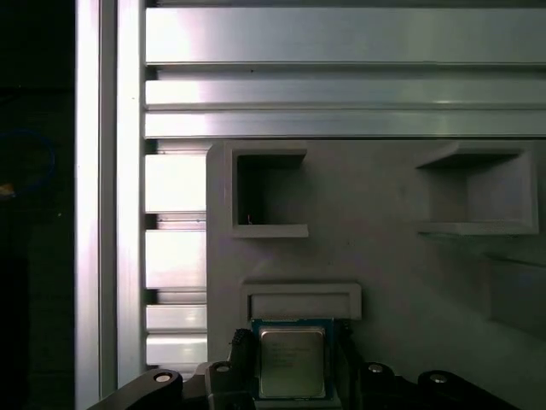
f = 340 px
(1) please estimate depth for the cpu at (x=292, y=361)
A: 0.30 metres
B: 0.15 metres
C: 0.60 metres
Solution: B
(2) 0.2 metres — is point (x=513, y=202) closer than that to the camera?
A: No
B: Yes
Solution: B
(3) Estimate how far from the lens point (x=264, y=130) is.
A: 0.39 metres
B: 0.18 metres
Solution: B
